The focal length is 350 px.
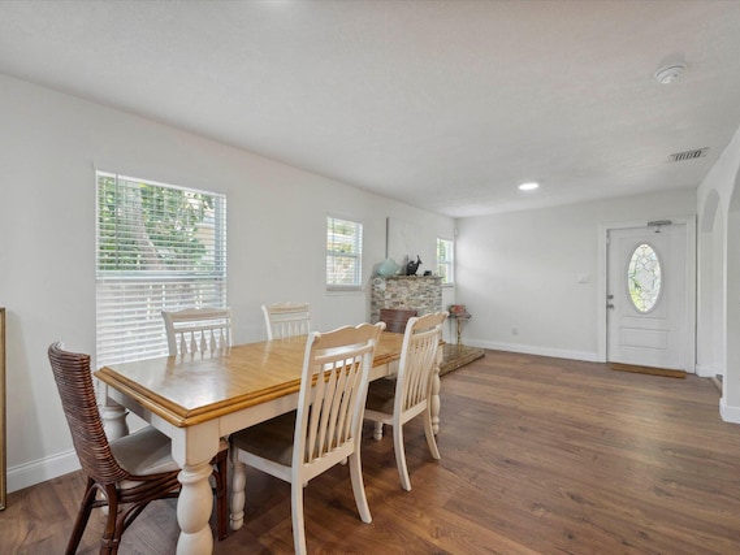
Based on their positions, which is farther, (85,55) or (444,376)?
(444,376)

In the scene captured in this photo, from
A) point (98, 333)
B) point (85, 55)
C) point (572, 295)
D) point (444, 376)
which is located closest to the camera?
point (85, 55)

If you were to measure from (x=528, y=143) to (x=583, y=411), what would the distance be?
2.45m

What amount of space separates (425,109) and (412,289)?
8.52 ft

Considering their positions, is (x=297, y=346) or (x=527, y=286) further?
(x=527, y=286)

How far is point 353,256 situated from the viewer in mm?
4299

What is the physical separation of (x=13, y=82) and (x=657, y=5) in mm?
3295

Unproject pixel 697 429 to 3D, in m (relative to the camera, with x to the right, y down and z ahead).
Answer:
(2.67, 1.24, 2.70)

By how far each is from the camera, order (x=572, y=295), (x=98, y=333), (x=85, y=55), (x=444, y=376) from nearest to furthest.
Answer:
1. (x=85, y=55)
2. (x=98, y=333)
3. (x=444, y=376)
4. (x=572, y=295)

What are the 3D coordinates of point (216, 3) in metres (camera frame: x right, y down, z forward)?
(-0.62, -1.12, 1.45)

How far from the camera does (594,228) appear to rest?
16.2 feet

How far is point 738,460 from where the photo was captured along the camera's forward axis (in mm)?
2233

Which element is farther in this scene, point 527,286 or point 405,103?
point 527,286

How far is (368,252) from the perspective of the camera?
4.48 metres

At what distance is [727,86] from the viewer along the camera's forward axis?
6.34 feet

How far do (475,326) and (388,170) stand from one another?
3.62m

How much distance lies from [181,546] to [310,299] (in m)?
2.56

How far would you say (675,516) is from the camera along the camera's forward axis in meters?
1.72

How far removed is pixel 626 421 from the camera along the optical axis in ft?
9.45

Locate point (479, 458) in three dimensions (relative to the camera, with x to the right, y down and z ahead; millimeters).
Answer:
(755, 1240, 2351)

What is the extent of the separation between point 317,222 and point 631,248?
4.31 meters

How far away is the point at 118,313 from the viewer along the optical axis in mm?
2470

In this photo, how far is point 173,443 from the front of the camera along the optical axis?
4.21ft
